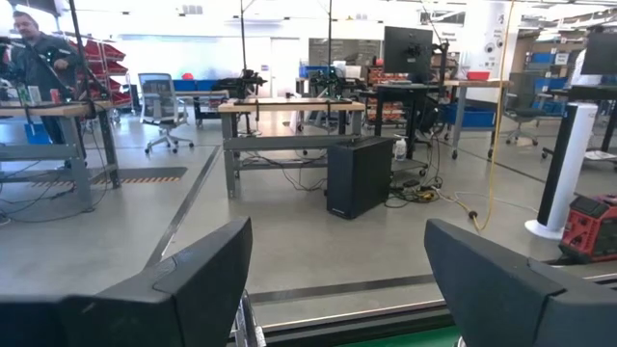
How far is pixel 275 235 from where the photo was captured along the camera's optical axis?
1.984m

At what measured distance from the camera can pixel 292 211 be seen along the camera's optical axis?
7.514ft

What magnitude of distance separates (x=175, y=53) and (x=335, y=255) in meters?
3.000

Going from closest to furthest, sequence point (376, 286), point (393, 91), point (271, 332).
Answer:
point (271, 332)
point (376, 286)
point (393, 91)

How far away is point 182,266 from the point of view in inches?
2.72

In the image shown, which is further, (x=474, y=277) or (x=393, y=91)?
(x=393, y=91)

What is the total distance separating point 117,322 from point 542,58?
5.405 m

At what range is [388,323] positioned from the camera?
31.3cm

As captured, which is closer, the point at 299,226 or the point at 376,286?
the point at 376,286

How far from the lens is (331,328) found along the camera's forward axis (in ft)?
0.987

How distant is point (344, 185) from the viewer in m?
2.171

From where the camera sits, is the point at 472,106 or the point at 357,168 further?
the point at 472,106

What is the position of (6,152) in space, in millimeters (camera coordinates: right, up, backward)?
(-2122, 165, -2151)

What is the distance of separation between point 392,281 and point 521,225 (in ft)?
3.781

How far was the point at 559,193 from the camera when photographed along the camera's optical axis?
1878 millimetres

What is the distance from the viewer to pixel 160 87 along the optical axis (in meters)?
3.145

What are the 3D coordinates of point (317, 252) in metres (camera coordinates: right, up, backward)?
(0.037, -0.437, -1.809)

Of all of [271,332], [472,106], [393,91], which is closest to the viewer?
[271,332]

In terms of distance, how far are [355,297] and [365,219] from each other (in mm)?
791

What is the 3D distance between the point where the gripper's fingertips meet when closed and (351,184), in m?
2.031

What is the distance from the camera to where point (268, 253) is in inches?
70.42

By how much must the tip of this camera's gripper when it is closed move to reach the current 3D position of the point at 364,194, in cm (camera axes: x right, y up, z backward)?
(37.6, -10.9, -214.4)

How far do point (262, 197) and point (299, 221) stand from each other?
1.627 ft

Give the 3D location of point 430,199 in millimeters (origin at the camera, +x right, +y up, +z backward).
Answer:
(951, -180, -2488)

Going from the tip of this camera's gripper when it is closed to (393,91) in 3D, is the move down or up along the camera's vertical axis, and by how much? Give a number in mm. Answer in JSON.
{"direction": "up", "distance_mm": 800}

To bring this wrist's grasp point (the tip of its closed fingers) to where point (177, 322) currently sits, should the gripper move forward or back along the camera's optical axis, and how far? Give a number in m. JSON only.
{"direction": "back", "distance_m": 0.051}
